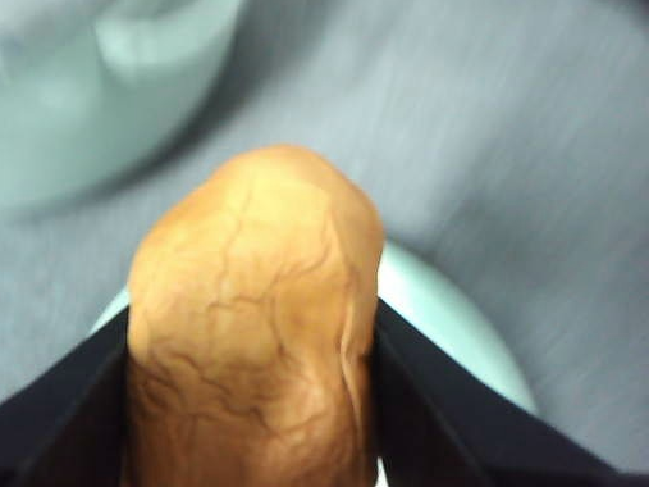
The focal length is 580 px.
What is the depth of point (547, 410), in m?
0.256
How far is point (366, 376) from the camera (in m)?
0.098
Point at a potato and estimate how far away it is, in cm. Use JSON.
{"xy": [252, 281], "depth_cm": 9.5}
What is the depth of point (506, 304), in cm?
27.2
